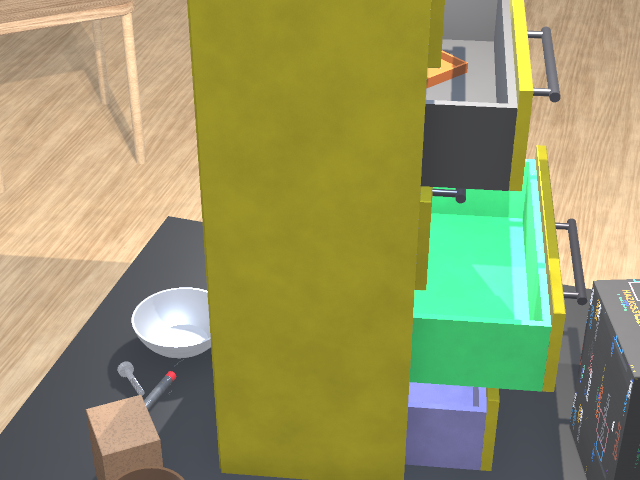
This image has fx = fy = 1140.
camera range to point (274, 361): 1.18 m.
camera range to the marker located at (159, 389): 1.38 m.
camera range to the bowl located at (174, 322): 1.49 m.
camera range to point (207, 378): 1.41 m.
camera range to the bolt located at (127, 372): 1.40 m.
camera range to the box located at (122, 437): 1.19 m.
